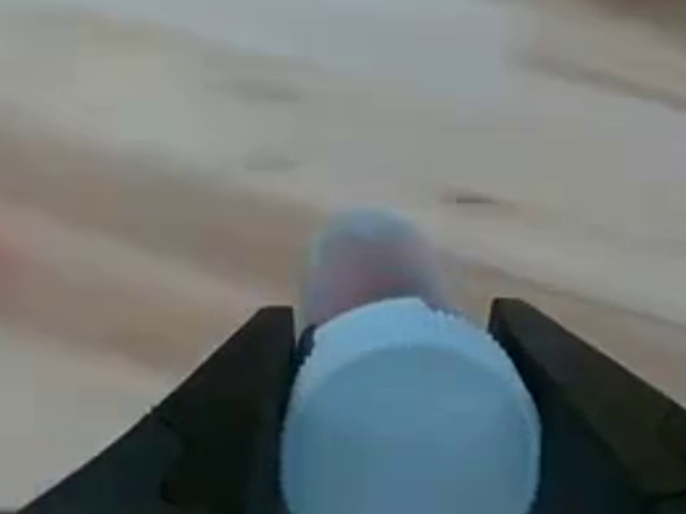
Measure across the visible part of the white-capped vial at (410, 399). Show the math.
Real size ≈ 2.2 cm
Edges: (295, 381), (537, 419)
Apparent size = √((537 − 295)² + (419 − 381)²) = 245 px
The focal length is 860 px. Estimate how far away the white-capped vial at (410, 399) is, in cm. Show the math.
Distance = focal length × real size ÷ apparent size = 860 × 2.2 ÷ 245 = 7.7 cm
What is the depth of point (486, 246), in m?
0.321
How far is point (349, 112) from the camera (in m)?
0.317
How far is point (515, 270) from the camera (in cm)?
32.1
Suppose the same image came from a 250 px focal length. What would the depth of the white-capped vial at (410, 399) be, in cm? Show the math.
Distance = focal length × real size ÷ apparent size = 250 × 2.2 ÷ 245 = 2.2 cm
